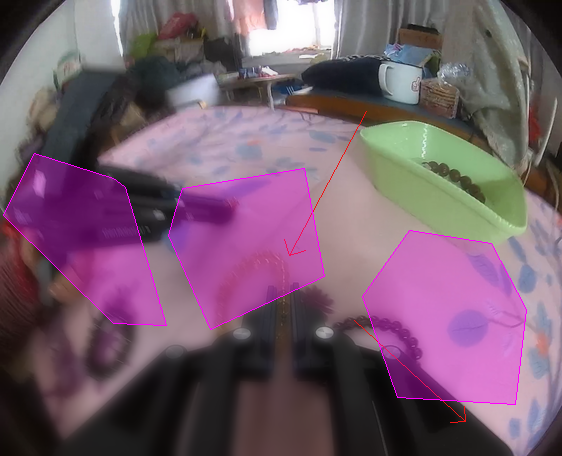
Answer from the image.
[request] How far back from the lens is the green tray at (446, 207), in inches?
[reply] 5.0
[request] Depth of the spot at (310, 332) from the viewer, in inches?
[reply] 3.2
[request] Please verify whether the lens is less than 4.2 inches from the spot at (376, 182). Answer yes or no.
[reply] No.
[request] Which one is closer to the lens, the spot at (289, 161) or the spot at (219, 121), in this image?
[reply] spot at (289, 161)
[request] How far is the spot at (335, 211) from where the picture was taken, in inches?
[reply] 7.1
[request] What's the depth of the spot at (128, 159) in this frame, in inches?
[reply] 14.1
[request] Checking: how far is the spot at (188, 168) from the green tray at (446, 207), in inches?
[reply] 11.7
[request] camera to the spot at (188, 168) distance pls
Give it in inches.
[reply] 10.5
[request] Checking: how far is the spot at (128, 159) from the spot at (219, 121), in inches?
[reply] 8.7
